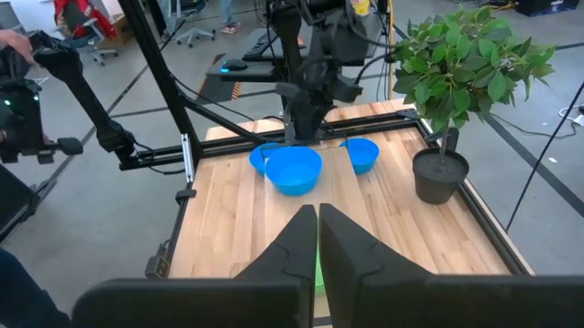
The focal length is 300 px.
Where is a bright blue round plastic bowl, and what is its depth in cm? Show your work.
Location: (295, 164)
Edge pixels: (265, 171), (319, 171)
Apparent span = 319 - 265 = 54 px
Real span: about 11.1 cm
Distance = focal length * real span / apparent span = 300 * 11.1 / 54 = 61.7 cm
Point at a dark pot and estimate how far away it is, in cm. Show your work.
Location: (439, 180)
Edge pixels: (440, 159), (440, 203)
Apparent span = 203 - 159 = 44 px
Real span: about 10.4 cm
Distance = focal length * real span / apparent span = 300 * 10.4 / 44 = 70.9 cm
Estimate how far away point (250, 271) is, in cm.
6.0
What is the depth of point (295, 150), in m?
0.636
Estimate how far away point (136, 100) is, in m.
3.297
